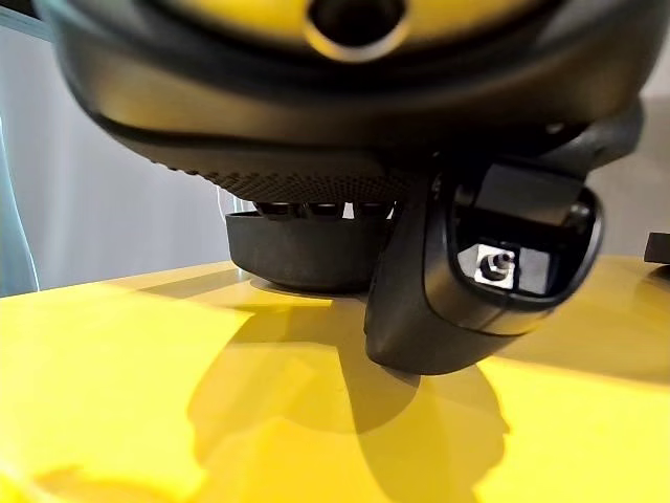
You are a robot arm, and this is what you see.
Which is closer to where the photo was taken from, the surface at (178, 405) or the surface at (316, 47)? The surface at (316, 47)
Which has the lower depth value, the surface at (450, 329) or the surface at (226, 414)? The surface at (450, 329)
Please compute the straight-line distance between the surface at (226, 414) and the surface at (343, 410). Roughly 3.3 cm
How far is the surface at (316, 47) away from the surface at (531, 274)? Roughly 4.9 cm
between the surface at (531, 274) and the surface at (343, 410) which is further from camera The surface at (343, 410)
Give me the range from the camera to the surface at (447, 434). Roughly 8.2 cm
How far is the surface at (450, 329) located from the surface at (178, 405)? Roughly 8.1 cm
